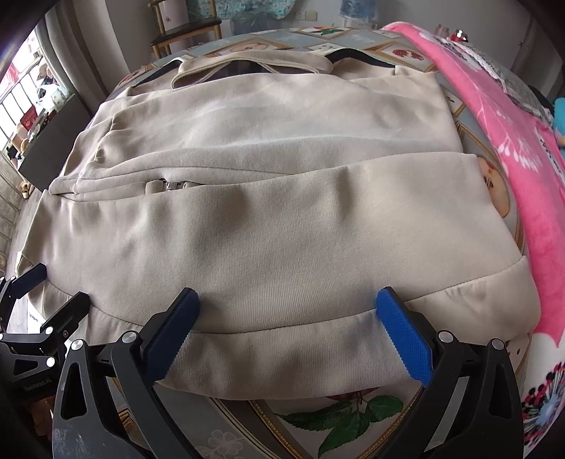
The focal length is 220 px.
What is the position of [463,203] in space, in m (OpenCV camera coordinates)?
(0.118, -0.020, 0.110)

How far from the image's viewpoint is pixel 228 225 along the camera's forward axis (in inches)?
4.83

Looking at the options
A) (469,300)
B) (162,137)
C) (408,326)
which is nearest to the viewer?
(408,326)

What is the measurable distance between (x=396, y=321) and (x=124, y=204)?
0.621ft

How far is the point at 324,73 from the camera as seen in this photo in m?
0.201

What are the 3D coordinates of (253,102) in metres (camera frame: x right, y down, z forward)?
(-0.035, -0.127, 0.183)

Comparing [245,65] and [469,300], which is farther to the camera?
[245,65]

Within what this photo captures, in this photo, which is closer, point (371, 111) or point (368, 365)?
point (368, 365)

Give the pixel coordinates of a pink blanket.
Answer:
[523, 141]

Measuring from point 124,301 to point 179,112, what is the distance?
0.193 m

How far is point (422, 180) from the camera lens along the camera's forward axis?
4.63 inches

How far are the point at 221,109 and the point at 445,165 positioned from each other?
0.656 ft

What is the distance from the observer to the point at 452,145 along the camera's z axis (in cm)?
13.4

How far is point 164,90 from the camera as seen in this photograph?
0.660 feet

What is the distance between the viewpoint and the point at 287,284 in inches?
4.34

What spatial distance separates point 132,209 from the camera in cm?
12.8

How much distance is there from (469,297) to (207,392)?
16.3cm

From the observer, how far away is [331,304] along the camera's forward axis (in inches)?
4.16
